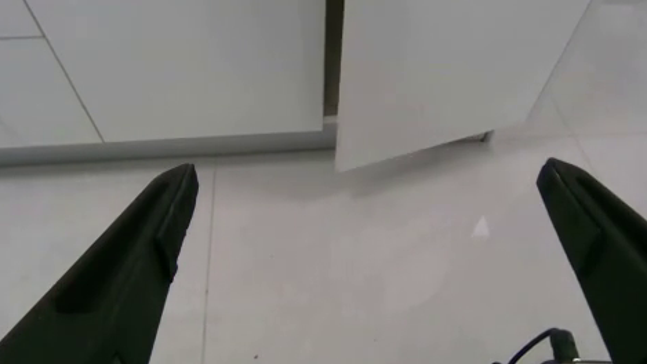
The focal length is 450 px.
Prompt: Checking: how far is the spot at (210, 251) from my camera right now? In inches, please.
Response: It's roughly 29.9 in from the lens.

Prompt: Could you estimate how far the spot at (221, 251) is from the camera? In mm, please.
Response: It's 761 mm away.

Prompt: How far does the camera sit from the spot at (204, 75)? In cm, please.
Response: It's 68.7 cm away.

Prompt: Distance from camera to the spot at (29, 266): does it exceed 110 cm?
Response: No.

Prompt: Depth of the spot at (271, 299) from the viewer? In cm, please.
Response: Around 70.7 cm.

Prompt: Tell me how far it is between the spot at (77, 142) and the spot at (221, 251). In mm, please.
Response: roughly 301 mm

